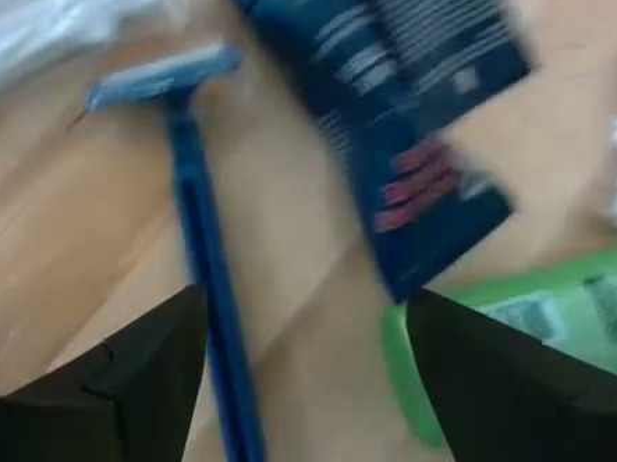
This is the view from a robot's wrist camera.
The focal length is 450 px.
**Question:** Taking the top-left corner as the origin, which would have the maximum y pixel coordinate, the small bright green bottle located at <542, 326> or the dark blue-black tube located at <403, 98>?
**Answer:** the small bright green bottle

**Question:** If this image were projected onto a see-through screen, is the slim blue plastic razor located at <204, 244> on the left or right for viewers on the projector's side?
**Answer:** left

**Question:** To find the dark blue-black tube located at <403, 98> in the image after spotting the slim blue plastic razor located at <204, 244>, should I look left or right?
**Answer:** right

**Question:** Which of the dark blue-black tube located at <403, 98> or the small bright green bottle located at <542, 326> could be slid left, as the camera sees it, without getting any closer to the other?
**Answer:** the dark blue-black tube

**Question:** If the camera were level and pointing due north, would the small bright green bottle located at <542, 326> be toward the east or west?
**Answer:** east

